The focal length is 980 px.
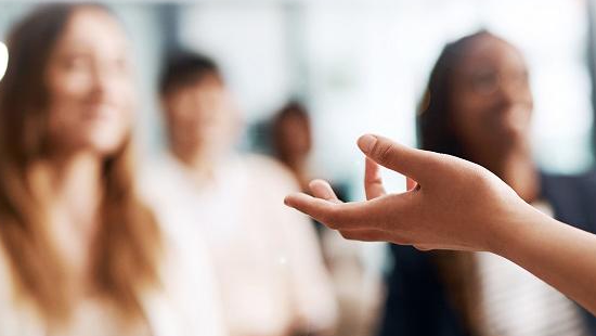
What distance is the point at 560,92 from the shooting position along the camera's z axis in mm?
5676

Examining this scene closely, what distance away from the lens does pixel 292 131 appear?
4386 mm

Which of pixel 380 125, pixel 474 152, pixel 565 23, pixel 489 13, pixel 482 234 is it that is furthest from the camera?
pixel 565 23

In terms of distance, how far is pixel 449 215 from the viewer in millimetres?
662

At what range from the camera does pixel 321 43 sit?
6979 mm

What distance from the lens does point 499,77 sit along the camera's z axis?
1553mm

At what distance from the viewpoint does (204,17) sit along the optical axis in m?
6.87

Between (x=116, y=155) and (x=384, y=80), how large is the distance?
4033 millimetres

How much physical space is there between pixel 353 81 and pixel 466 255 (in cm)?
519

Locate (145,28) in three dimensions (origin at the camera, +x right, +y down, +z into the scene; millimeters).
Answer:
(-1021, -935, 6746)

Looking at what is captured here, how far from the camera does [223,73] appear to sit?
298 centimetres

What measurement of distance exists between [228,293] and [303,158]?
80.2 inches

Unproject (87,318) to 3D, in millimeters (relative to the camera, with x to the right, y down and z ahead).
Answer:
(-322, 230, 1521)

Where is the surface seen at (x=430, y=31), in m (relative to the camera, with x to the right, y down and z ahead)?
(0.80, -0.82, 5.92)

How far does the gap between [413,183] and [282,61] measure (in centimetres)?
641

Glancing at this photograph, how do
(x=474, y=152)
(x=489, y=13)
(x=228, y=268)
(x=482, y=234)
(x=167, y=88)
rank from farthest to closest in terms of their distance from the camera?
1. (x=489, y=13)
2. (x=167, y=88)
3. (x=228, y=268)
4. (x=474, y=152)
5. (x=482, y=234)

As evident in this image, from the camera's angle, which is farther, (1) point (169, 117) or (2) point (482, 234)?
(1) point (169, 117)

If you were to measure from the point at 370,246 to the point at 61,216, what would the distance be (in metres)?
3.13

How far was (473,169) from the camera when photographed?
0.66 m

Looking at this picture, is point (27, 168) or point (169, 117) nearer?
point (27, 168)

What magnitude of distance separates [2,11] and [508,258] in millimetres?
5828

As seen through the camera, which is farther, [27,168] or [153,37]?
[153,37]

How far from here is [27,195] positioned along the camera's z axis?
1551 millimetres
